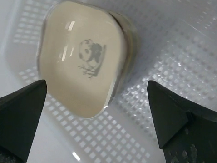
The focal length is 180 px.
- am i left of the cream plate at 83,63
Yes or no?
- no
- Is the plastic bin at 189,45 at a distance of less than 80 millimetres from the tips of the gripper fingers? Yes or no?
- no
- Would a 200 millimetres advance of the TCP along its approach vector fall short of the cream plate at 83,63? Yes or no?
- no
